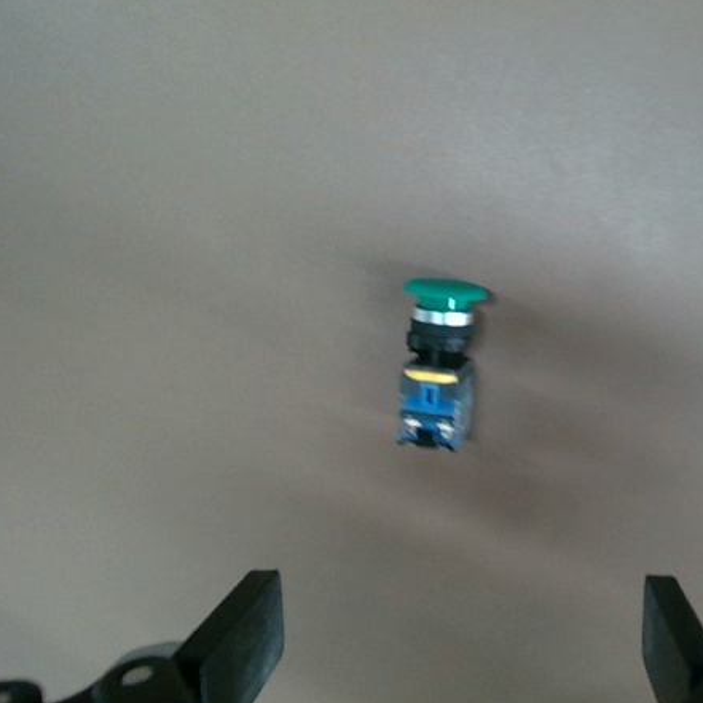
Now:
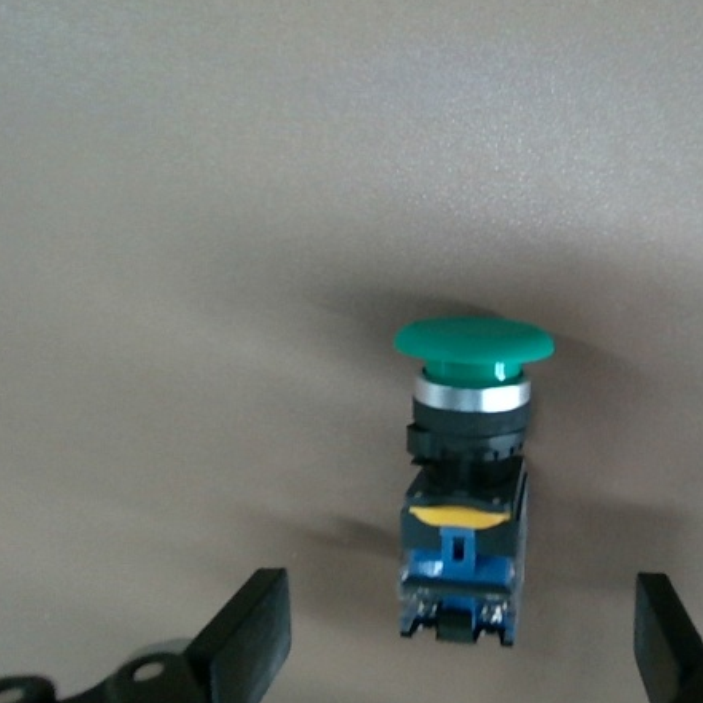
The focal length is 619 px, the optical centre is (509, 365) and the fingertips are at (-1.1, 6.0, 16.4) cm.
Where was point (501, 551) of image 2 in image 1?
[451, 397]
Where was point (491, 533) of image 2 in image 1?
[446, 387]
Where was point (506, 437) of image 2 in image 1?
[457, 340]
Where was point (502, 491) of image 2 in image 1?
[454, 368]
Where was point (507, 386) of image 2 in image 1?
[458, 313]
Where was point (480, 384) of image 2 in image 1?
[444, 310]
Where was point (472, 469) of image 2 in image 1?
[439, 356]
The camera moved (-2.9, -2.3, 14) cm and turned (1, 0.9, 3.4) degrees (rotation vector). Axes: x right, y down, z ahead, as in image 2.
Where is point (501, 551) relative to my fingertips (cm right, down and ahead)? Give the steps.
Match in image 1: (451, 397)
Lens distortion: small
Corrected for the turn = (451, 397) rotated by (-1, -0.9, -3.4) degrees = (443, 412)
Disparity in y = 412 - 551 = -139 px
Pixels from centre = 412 - 365 = 47 px
Depth = (focal length · move down - pixels from centre · move ahead) / disparity = (619 · (-2.3) - 47 · 14) / (-139) = (-1423.7 - 658) / (-139) = -2081.7 / (-139) = 15.0 cm
Right of the camera = (x - centre x) · depth / focal length = (501 - 509) · 15.0 / 619 = -0.2 cm
Down from the camera = (y - centre y) · depth / focal length = (551 - 365) · 15.0 / 619 = 4.5 cm
From the fingertips = (right, down, depth) - fingertips = (-0.2, 4.5, 15.0) - (-1.1, 6.0, 16.4) = (0.9, -1.5, -1.4) cm
Would closing now pinch that exact spot? maybe
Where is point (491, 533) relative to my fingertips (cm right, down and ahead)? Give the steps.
Match in image 1: (446, 387)
Lens distortion: small
Corrected for the turn = (446, 387) rotated by (-1, -0.9, -3.4) degrees = (438, 402)
Disparity in y = 402 - 533 = -131 px
Pixels from centre = 402 - 365 = 37 px
Depth = (focal length · move down - pixels from centre · move ahead) / disparity = (619 · (-2.3) - 37 · 14) / (-131) = (-1423.7 - 518) / (-131) = -1941.7 / (-131) = 14.8 cm
Right of the camera = (x - centre x) · depth / focal length = (491 - 509) · 14.8 / 619 = -0.4 cm
Down from the camera = (y - centre y) · depth / focal length = (533 - 365) · 14.8 / 619 = 4.0 cm
From the fingertips = (right, down, depth) - fingertips = (-0.4, 4.0, 14.8) - (-1.1, 6.0, 16.4) = (0.7, -2.0, -1.6) cm
Would closing now pinch that exact spot? no
